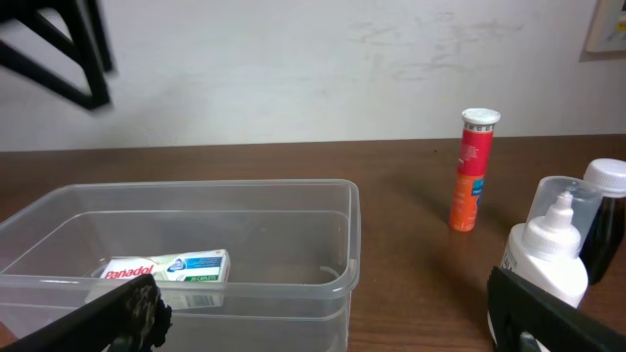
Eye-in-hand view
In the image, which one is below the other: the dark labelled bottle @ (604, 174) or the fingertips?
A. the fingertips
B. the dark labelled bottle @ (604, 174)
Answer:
A
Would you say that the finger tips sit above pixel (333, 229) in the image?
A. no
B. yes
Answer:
A
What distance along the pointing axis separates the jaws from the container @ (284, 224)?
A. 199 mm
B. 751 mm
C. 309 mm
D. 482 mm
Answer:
A
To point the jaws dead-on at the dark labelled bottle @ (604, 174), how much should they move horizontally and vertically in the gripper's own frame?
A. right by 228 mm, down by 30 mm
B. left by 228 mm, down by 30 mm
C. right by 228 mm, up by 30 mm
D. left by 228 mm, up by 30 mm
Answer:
A
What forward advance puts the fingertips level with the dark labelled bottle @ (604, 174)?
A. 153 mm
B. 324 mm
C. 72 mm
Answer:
A
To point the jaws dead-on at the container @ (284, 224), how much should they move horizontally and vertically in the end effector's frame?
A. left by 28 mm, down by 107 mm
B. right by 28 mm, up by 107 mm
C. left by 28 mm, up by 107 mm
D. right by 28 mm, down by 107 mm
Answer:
A
